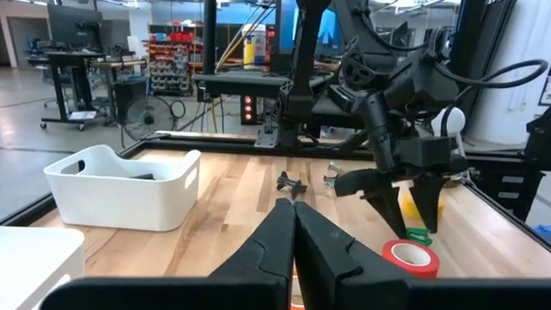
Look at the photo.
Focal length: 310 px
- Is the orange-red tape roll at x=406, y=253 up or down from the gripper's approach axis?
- Down
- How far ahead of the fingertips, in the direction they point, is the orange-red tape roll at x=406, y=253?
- Approx. 0.230 meters
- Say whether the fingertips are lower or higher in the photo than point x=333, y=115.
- Lower
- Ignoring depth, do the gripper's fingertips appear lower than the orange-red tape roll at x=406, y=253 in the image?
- No
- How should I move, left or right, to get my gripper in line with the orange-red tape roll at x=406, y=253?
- Right
